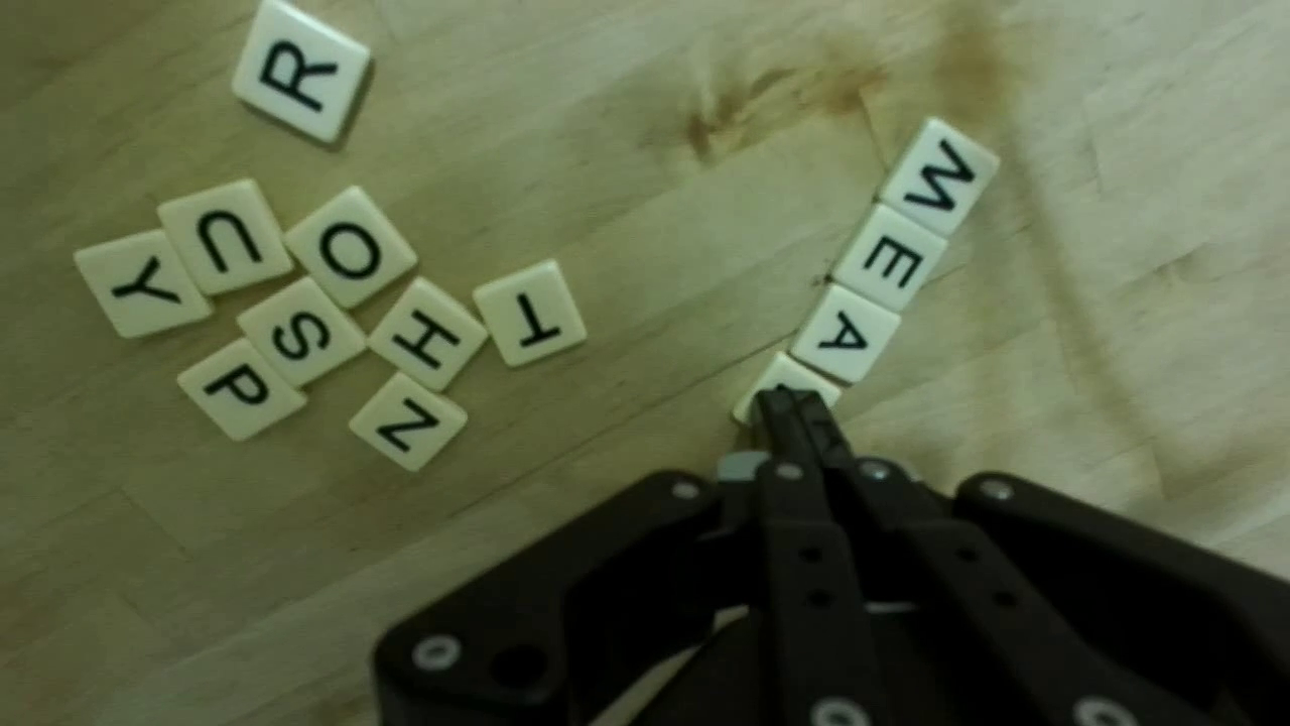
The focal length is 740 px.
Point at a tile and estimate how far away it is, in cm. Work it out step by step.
Location: (149, 298)
Edges: (102, 308), (179, 261)
Apparent size = sqrt((179 - 102)^2 + (308 - 261)^2) = 90 px
Actual size ≈ 1.9 cm
Distance = focal length * actual size / apparent size = 740 * 1.9 / 90 = 15.6 cm
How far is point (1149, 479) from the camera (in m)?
0.197
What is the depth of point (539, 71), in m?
0.139
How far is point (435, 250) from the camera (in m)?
0.151
